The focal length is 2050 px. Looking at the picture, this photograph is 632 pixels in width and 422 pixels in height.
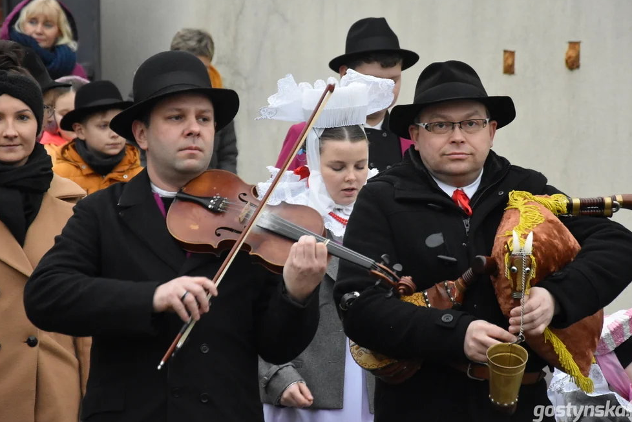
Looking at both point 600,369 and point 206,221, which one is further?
point 600,369

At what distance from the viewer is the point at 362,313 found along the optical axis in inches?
281

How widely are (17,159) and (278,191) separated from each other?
3.96 ft

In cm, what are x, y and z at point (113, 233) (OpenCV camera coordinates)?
(-71, 8, 715)

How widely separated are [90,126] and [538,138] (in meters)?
3.63

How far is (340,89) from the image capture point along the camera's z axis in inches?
389

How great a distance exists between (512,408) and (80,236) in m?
1.63

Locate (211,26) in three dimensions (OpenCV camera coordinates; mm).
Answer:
(-818, -1446, 16037)

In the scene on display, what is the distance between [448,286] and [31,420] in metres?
2.56

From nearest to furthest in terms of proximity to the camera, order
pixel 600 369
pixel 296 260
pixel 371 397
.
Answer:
pixel 296 260 < pixel 371 397 < pixel 600 369

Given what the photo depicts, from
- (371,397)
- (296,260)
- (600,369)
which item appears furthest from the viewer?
(600,369)

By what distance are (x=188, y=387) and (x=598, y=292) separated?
1445mm

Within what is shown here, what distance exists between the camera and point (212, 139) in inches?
298

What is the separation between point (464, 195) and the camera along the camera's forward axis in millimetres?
7602

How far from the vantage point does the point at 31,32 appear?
1461cm

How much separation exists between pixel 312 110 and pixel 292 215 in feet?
8.02

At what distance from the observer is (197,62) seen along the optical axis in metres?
7.61

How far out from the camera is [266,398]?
9.16 meters

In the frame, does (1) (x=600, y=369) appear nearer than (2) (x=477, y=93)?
No

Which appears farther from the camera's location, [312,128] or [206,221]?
[312,128]

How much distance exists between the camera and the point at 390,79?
450 inches

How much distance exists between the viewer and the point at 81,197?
9.98m

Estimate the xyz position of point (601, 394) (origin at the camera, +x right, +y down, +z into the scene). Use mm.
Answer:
(1464, 943, 10506)
